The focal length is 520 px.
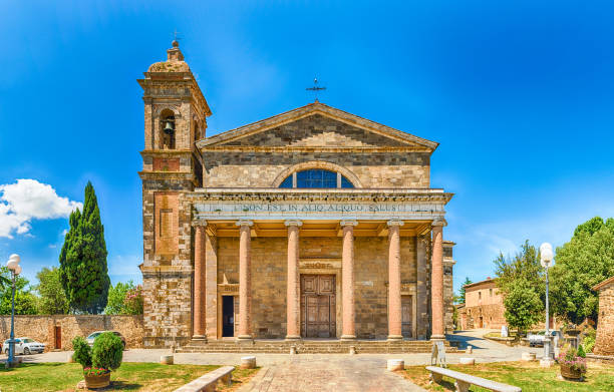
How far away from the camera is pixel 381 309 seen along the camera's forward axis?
96.2 ft

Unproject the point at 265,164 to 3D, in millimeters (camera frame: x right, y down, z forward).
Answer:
(-2277, -1701, 28688)

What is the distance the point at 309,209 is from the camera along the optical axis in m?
26.0

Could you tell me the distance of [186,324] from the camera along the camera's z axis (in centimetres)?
2864

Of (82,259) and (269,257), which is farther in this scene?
(82,259)

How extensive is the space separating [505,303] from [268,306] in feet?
48.0

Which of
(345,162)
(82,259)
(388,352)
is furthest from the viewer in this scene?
(82,259)

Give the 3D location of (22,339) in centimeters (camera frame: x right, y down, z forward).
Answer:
(-1570, 792, 2895)

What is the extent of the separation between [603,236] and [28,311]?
1904 inches

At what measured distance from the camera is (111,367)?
14.9m

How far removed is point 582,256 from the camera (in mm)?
44594

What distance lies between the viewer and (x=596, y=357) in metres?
20.6

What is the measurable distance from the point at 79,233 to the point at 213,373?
25.0m

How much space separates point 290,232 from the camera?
2581 cm

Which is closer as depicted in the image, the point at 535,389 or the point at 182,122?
the point at 535,389

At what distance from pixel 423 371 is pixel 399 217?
9.58 metres

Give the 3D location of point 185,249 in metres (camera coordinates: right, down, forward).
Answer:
(-6.78, 2.96, 29.16)

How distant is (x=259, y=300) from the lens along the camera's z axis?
96.4 feet

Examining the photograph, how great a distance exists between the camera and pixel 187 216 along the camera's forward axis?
29.3m

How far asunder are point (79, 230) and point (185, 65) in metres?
14.0

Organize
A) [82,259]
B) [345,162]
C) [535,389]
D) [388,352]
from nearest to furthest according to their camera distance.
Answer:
[535,389] < [388,352] < [345,162] < [82,259]

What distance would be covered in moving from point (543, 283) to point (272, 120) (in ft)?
76.0

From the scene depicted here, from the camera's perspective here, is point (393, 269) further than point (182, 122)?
No
